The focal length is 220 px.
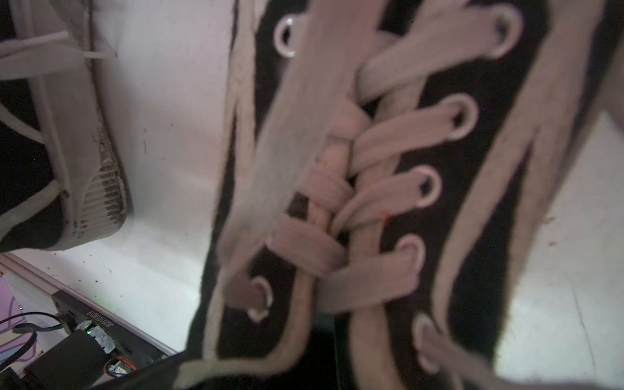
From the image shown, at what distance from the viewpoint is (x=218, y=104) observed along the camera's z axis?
0.119 meters

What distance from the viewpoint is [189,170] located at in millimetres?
145

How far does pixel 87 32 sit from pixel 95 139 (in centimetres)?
6.0

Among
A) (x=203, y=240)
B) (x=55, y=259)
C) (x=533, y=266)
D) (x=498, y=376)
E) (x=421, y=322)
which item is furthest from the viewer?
(x=55, y=259)

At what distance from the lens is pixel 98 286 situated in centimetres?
26.4

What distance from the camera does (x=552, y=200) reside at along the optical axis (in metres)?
0.081

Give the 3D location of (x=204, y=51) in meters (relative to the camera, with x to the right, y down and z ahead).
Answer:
(-0.050, -0.069, 0.112)

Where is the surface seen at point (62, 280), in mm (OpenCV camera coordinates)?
(-334, 112, 304)

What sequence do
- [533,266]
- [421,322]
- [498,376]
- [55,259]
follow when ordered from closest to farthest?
[421,322]
[533,266]
[498,376]
[55,259]

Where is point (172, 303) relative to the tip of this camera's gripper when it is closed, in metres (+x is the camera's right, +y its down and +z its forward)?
(-0.127, 0.047, 0.117)

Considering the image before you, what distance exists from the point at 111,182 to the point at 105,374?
25.6 centimetres

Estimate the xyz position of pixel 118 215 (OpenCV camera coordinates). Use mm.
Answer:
(-147, 15, 174)

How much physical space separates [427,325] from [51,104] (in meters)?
0.204

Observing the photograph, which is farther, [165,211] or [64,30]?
[165,211]

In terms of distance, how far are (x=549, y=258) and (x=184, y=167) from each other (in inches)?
7.56

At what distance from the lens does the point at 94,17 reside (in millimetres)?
132

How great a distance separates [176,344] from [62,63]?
0.147m

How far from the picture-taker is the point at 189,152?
0.140 meters

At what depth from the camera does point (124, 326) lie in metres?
0.273

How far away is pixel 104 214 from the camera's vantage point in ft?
0.542

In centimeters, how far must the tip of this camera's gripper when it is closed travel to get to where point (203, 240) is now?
10.3

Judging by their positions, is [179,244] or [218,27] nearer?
[218,27]

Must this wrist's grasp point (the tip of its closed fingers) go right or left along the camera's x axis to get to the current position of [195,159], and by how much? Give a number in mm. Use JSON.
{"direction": "left", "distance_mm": 68}

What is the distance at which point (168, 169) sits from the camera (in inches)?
5.99

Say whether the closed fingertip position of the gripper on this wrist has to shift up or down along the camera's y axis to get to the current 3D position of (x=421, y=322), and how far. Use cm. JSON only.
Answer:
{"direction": "up", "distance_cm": 1.9}

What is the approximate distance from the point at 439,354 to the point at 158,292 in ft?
0.796

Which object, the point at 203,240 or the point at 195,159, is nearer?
the point at 195,159
